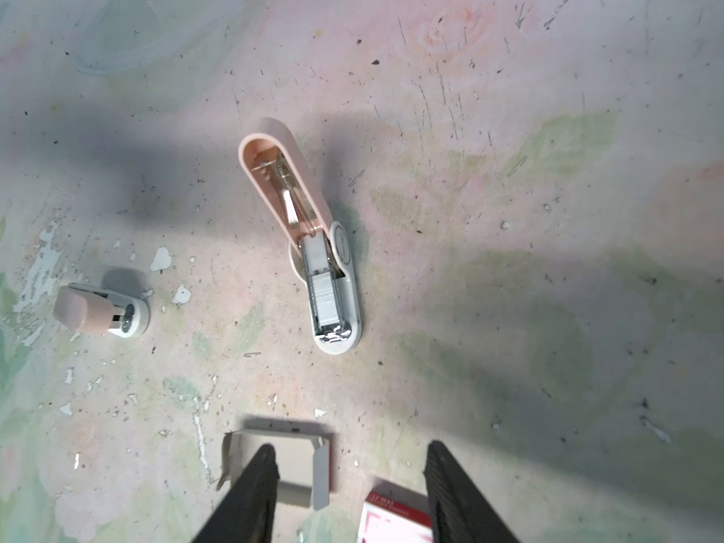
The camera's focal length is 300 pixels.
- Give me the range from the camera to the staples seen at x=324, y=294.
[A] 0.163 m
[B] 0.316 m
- [A]
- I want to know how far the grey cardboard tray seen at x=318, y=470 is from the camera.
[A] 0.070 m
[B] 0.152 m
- [B]
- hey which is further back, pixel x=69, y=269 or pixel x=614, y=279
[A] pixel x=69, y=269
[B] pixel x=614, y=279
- [A]
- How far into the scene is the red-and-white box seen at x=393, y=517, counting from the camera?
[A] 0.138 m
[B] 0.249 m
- [A]
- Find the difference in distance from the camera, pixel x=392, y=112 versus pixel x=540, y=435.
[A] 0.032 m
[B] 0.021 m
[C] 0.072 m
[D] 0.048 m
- [D]
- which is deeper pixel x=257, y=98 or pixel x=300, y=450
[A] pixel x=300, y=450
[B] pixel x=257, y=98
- [B]
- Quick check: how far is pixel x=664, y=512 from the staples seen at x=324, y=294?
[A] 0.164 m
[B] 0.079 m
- [A]
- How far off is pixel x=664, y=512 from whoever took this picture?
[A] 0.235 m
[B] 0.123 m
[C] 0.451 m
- [B]
